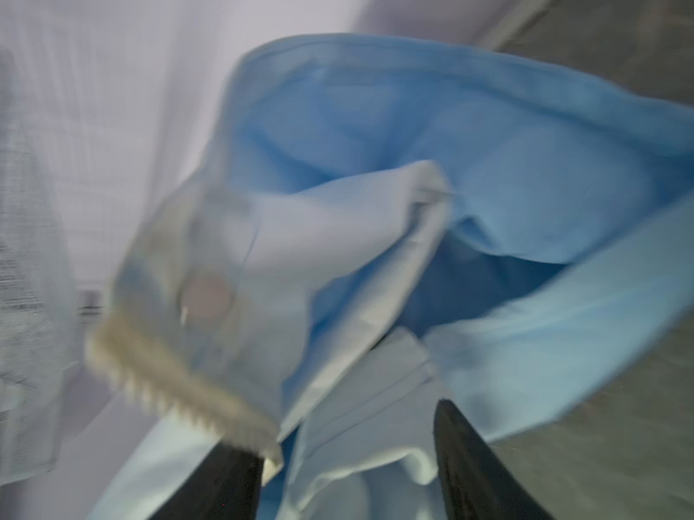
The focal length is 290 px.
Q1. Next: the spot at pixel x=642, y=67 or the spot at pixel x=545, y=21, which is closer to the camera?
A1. spot at pixel x=642, y=67

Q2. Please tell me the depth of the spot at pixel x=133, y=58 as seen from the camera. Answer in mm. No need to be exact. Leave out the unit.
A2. 203

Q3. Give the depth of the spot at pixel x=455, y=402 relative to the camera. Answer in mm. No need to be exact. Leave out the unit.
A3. 170

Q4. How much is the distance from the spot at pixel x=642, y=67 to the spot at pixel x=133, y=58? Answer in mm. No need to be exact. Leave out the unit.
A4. 308

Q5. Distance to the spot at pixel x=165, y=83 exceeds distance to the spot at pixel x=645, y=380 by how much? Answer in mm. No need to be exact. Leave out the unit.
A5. 84

